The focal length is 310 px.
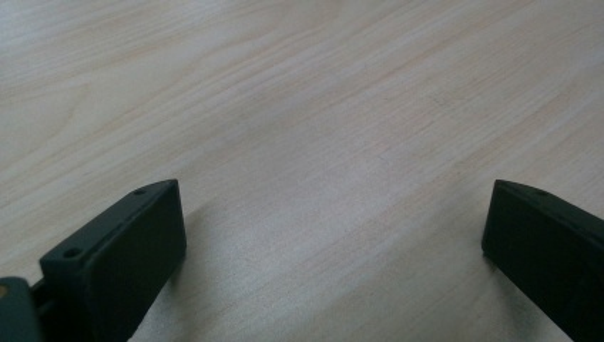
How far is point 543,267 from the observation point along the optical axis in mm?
73

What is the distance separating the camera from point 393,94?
13.4 cm

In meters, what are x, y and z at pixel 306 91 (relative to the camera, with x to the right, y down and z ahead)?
(0.003, -0.034, 0.134)

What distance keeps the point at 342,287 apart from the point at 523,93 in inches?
4.56

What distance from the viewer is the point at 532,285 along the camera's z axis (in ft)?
0.254

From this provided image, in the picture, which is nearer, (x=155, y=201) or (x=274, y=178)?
(x=155, y=201)

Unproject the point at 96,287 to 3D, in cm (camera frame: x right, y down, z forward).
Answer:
(-3.7, 2.1, 5.5)

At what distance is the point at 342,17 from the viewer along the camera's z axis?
15.6 cm

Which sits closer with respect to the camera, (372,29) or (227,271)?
(227,271)

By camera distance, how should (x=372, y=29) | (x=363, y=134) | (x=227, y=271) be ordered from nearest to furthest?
(x=227, y=271)
(x=363, y=134)
(x=372, y=29)

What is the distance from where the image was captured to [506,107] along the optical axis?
0.429 feet

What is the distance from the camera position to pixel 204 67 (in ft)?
0.461

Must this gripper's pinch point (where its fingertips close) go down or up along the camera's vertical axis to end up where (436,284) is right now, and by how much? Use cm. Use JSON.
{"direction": "down", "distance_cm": 3.0}

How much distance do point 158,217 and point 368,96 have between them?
97 mm

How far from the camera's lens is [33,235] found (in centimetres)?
10.4

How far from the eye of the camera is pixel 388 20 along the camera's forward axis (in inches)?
6.17

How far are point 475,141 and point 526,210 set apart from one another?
0.053 meters

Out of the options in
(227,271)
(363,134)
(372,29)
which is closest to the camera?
(227,271)

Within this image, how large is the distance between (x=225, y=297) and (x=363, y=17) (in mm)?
143

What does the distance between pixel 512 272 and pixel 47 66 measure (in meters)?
0.198

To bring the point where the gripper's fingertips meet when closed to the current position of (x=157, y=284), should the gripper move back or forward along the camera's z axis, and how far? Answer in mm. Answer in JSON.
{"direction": "back", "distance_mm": 37}

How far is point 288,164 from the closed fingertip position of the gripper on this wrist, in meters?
0.019

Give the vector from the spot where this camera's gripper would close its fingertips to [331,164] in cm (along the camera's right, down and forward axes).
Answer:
(0.1, -0.9, 0.6)

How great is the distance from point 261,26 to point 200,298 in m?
0.126

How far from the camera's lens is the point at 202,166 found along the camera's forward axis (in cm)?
11.8

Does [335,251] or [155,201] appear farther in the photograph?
[335,251]

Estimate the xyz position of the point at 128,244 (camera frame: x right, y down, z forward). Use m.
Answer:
(-0.036, 0.016, 0.064)
